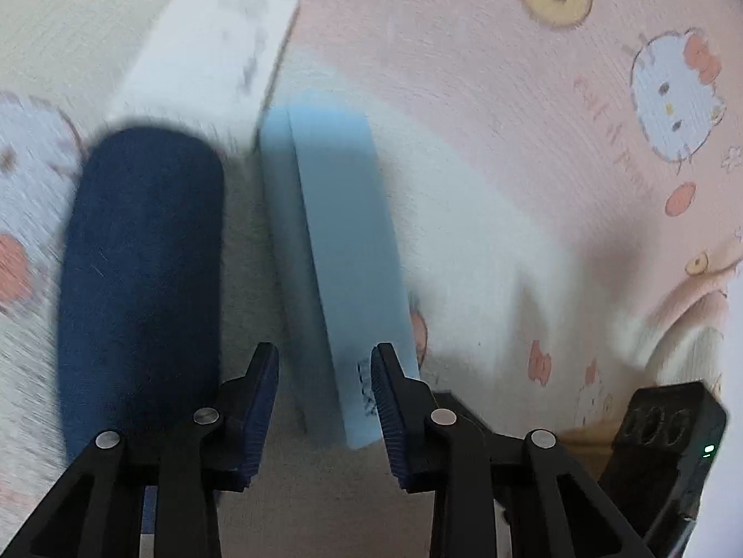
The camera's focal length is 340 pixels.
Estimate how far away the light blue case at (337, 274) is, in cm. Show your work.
Real size: about 5.5 cm
Edge pixels: (280, 282), (400, 266)
Size in the image = sqrt((400 - 280)^2 + (282 - 266)^2) = 121 px
Distance = focal length * real size / size in the image = 340 * 5.5 / 121 = 15.5 cm
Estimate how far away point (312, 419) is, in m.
0.140
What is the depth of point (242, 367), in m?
0.140
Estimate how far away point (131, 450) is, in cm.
6.2
